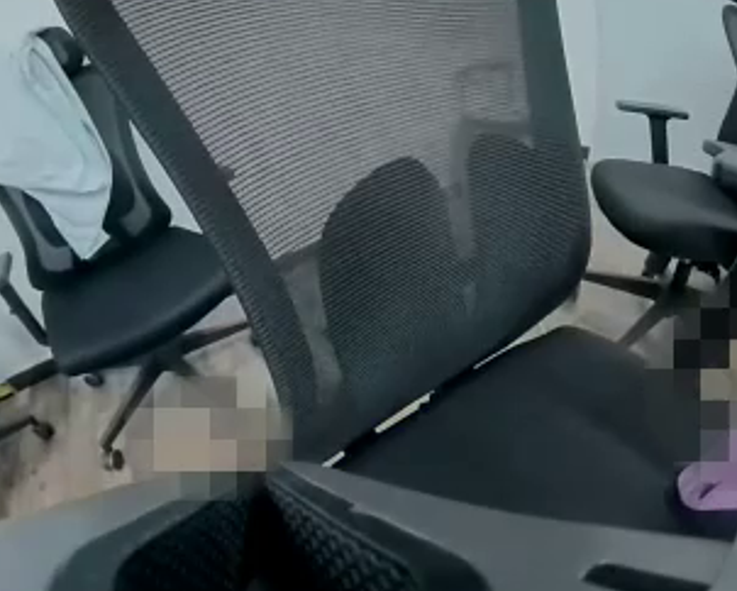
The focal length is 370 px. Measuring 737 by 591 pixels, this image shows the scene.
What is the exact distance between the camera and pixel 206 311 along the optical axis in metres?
0.739

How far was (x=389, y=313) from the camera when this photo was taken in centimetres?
32.6

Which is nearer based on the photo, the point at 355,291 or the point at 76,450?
the point at 355,291

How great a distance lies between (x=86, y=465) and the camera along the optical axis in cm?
80.1

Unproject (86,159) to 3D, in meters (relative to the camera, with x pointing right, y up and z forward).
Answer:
(-0.740, 0.377, 0.762)

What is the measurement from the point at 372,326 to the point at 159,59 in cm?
25.9

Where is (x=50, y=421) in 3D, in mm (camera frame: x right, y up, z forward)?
(-1034, -453, 903)

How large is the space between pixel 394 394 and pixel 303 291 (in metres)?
0.149

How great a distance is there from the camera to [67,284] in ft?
2.589

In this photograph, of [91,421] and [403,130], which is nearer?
[403,130]

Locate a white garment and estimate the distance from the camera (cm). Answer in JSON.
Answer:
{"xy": [47, 142], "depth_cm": 66.8}

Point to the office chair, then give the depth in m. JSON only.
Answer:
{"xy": [328, 94], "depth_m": 0.258}

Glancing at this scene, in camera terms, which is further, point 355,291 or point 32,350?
point 32,350

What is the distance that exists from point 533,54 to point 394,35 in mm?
189

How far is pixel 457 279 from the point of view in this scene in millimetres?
365

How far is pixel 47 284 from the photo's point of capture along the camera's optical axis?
779mm

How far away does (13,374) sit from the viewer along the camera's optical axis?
3.150 ft

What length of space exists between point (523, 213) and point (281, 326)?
0.284m

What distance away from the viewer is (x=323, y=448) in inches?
12.85
